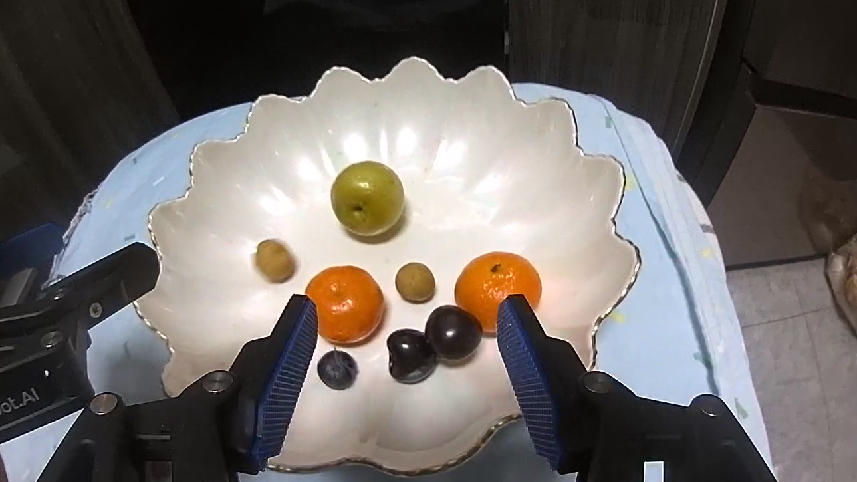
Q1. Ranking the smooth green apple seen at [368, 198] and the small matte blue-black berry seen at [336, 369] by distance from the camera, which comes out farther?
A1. the smooth green apple

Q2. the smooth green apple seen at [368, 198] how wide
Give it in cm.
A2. 4.7 centimeters

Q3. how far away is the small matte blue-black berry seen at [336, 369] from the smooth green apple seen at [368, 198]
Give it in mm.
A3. 104 millimeters

